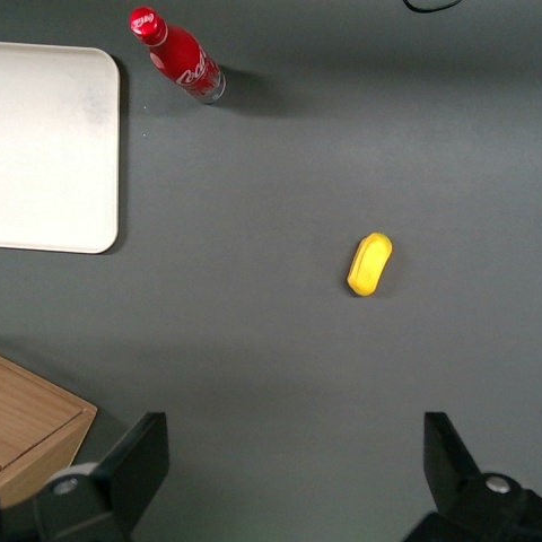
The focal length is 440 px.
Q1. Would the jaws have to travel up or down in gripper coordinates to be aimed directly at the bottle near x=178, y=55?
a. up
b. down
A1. a. up

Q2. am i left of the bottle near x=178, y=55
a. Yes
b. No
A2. b. No

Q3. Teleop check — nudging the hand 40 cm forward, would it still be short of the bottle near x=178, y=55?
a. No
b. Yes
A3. a. No

